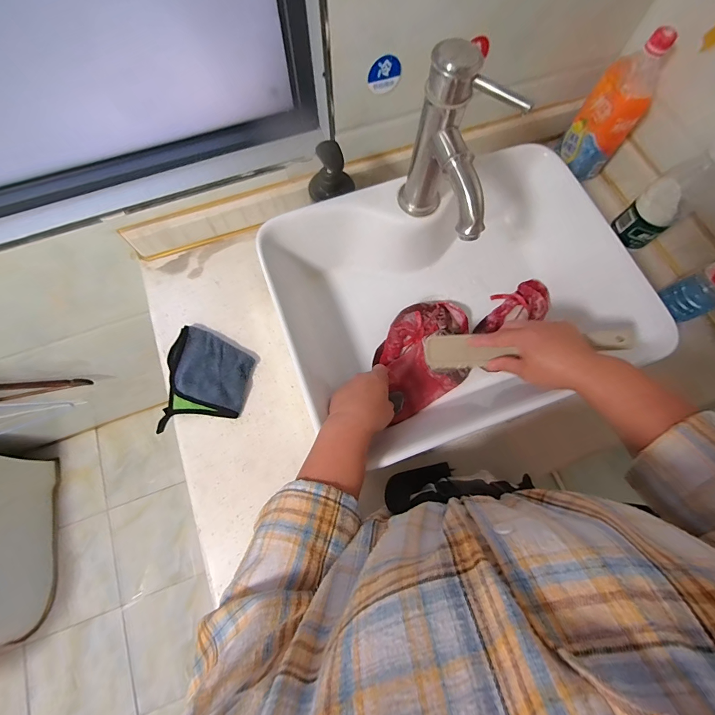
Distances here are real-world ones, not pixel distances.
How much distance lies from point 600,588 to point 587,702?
1.99 inches

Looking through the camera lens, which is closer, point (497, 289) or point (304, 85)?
point (304, 85)

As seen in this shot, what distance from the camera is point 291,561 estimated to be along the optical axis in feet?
0.936

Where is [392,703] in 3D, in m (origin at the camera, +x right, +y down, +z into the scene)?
(0.015, 0.154, 0.154)

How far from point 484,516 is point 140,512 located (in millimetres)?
1331

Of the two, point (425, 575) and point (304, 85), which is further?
point (304, 85)

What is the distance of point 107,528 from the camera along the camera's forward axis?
113.3 centimetres

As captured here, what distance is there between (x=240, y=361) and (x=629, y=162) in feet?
2.526

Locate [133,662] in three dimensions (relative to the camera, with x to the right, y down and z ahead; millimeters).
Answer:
(-683, 928, 1052)

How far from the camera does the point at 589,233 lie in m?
0.491

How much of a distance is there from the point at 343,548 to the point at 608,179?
80.4 cm

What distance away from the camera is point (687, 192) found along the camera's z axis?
554 mm

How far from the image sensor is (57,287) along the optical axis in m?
0.643

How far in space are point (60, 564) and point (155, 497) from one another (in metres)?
0.307

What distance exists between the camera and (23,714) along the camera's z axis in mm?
986

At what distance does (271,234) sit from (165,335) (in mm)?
253

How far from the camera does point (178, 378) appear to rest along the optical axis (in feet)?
1.739

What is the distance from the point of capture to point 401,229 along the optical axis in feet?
1.778

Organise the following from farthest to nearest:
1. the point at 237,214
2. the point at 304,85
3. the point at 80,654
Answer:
1. the point at 80,654
2. the point at 237,214
3. the point at 304,85

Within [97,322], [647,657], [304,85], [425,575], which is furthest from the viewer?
[97,322]

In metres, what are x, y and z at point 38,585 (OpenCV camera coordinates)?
(-0.938, 0.673, 1.017)

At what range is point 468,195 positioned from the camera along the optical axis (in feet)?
1.172

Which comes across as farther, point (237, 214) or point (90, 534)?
point (90, 534)
